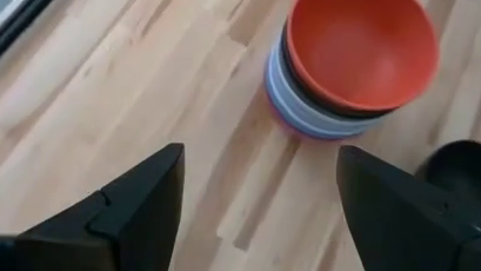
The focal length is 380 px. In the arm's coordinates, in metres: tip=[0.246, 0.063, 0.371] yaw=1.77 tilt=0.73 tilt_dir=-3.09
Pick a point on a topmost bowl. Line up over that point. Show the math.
Topmost bowl: at (360, 31)
Where the gripper would land: (201, 228)
Offset right in the picture ≈ 0.164 m
Offset up in the picture ≈ 0.202 m
Picture right, in the arm's axes = (cos(yaw), sin(yaw)) = (cos(1.77), sin(1.77)) = (-0.198, 0.980)
Picture up, in the arm's axes = (-sin(yaw), cos(yaw)) = (-0.980, -0.198)
Move = offset right × picture right + offset up × picture up = 0.164 × (-0.198, 0.980) + 0.202 × (-0.980, -0.198) = (-0.230, 0.121) m
Goal = tip + move = (0.246, 0.063) + (-0.230, 0.121) = (0.016, 0.184) m
Distance to move = √((-0.230)² + 0.121²) = 0.260 m
Lined up before the move (within 0.02 m)? 0.260 ≥ 0.02, so no
